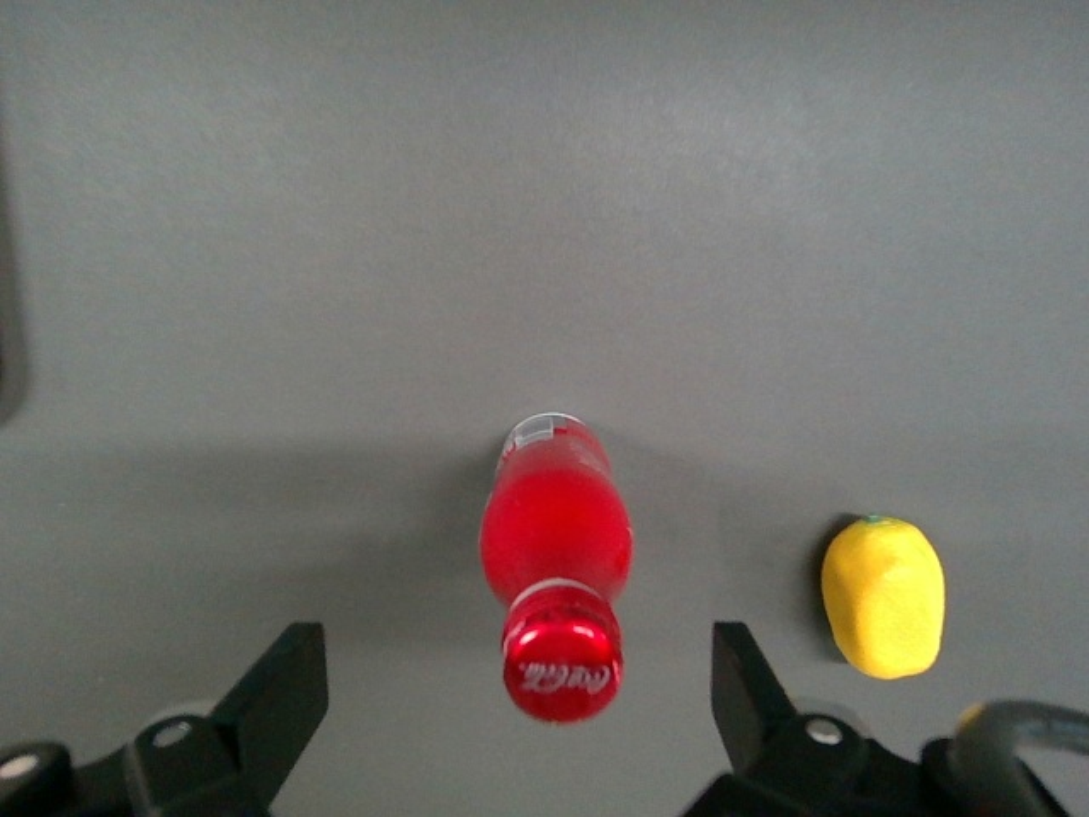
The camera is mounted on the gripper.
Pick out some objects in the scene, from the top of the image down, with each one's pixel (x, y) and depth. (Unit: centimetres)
- red soda bottle: [555, 535], 18.5 cm
- yellow lemon: [883, 581], 30.1 cm

